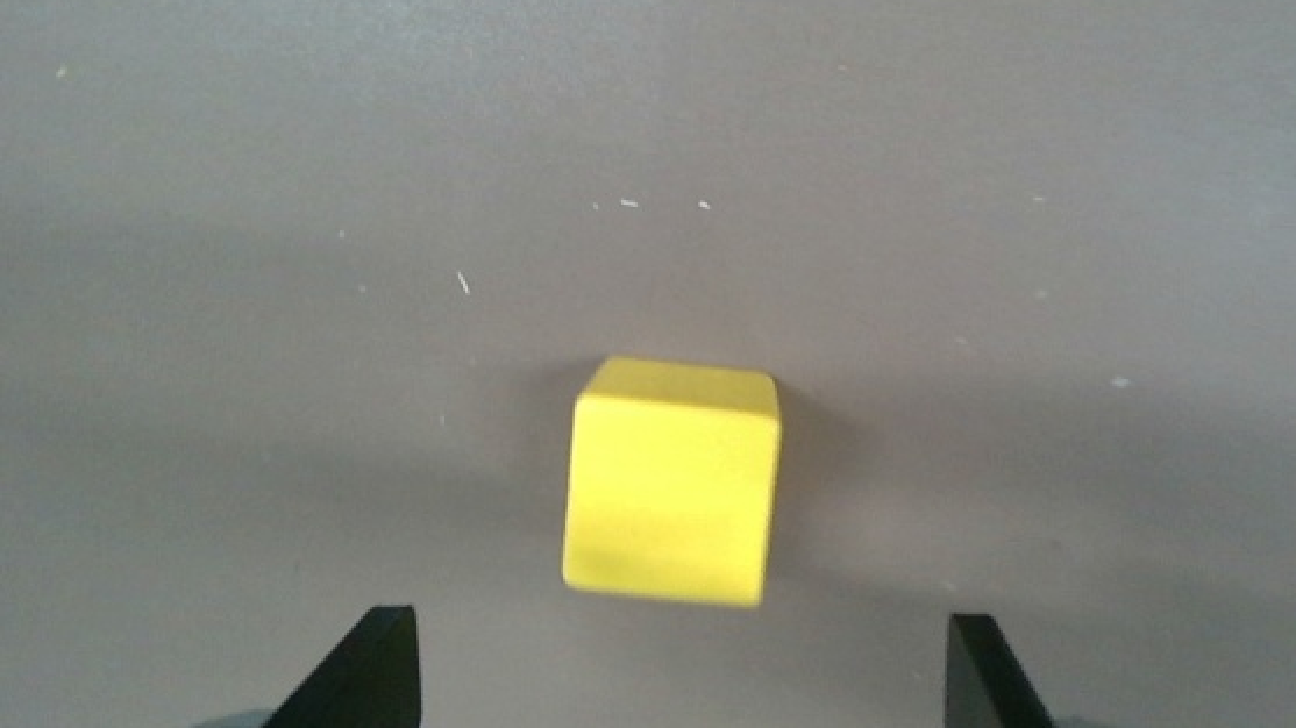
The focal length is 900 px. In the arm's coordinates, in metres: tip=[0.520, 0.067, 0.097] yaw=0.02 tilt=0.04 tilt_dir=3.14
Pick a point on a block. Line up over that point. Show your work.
Block: pixel (671, 480)
Going straight down, the gripper lands at: (713, 521)
Gap right in the image ≈ -0.011 m
Gap up in the image ≈ 0.011 m
Image right, in the arm's axes = (cos(yaw), sin(yaw)) = (cos(0.02), sin(0.02)) = (1.000, 0.020)
Image up, in the arm's axes = (-sin(yaw), cos(yaw)) = (-0.020, 1.000)
Move = gap right × image right + gap up × image up = -0.011 × (1.000, 0.020) + 0.011 × (-0.020, 1.000) = (-0.011, 0.011) m
Goal = tip + move = (0.520, 0.067) + (-0.011, 0.011) = (0.509, 0.078) m
Length of the move = √((-0.011)² + 0.011²) = 0.016 m
Lined up already (within 0.02 m)? 0.016 < 0.02, so yes
